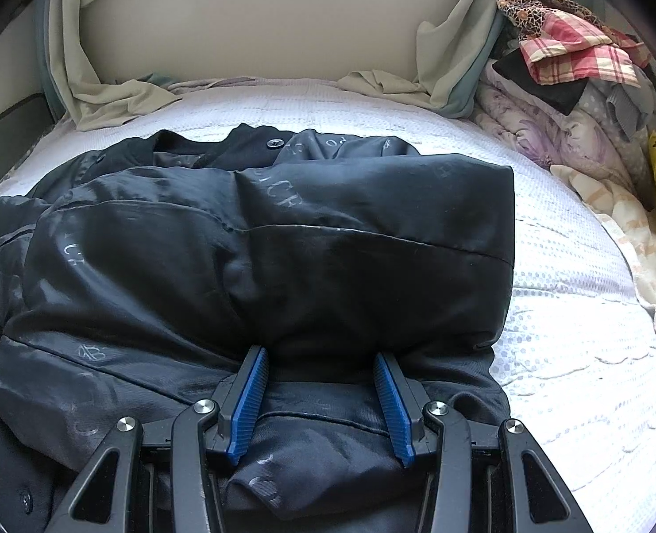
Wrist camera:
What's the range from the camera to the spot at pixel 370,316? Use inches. Roughly 4.1 inches from the viewpoint.
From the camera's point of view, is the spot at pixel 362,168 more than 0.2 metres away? nope
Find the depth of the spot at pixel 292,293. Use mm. The spot at pixel 292,293 sits about 100 millimetres away.
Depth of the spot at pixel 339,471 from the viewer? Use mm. Looks like 67 millimetres.
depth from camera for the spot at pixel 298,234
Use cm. Looks like 9.9 centimetres.
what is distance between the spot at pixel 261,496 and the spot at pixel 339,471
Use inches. About 1.0 inches.
